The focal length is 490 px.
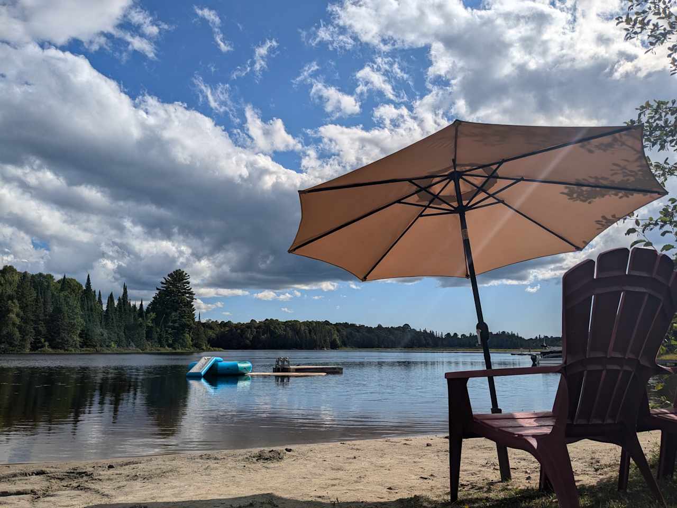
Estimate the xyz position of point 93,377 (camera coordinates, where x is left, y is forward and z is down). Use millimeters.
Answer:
(14002, 28125, 7039)

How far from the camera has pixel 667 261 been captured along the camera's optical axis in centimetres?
246

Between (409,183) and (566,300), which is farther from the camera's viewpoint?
(409,183)

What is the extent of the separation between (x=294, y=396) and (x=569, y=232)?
1585 centimetres

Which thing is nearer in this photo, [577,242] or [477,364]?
[577,242]

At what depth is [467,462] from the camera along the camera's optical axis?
505 cm

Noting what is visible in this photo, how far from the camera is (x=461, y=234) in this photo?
4.56m

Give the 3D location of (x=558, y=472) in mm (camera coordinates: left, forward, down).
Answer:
(-1036, 2316, 1029)

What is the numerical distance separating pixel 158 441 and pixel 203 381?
61.4ft

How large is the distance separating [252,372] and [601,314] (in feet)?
102

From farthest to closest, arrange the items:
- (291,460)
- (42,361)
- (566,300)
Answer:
1. (42,361)
2. (291,460)
3. (566,300)

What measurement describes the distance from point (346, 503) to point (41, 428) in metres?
9.64

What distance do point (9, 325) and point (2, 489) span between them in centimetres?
7235

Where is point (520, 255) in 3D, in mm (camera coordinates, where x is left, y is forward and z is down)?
(-1947, 5266, 20)

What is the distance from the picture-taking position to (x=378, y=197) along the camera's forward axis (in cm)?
417

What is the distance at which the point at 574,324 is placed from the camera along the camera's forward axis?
2.36 m

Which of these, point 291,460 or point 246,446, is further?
point 246,446

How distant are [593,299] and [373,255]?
2858 mm

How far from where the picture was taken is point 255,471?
5.02m

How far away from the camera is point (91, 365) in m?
43.2

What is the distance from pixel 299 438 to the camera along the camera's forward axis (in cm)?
954

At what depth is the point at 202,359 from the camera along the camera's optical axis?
99.2 feet

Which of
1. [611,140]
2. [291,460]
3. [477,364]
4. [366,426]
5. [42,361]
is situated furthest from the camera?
[477,364]
